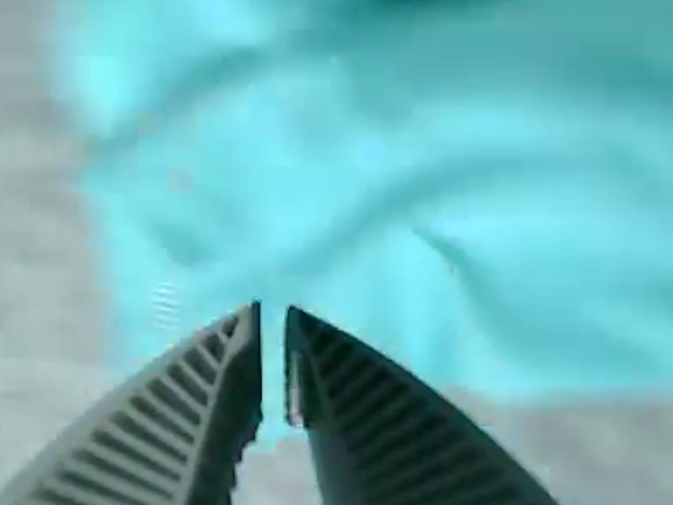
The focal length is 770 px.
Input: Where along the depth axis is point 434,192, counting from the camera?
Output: It's 7.8 in away.
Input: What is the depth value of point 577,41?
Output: 7.2 in from the camera.
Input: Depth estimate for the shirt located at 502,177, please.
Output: 7.7 in.
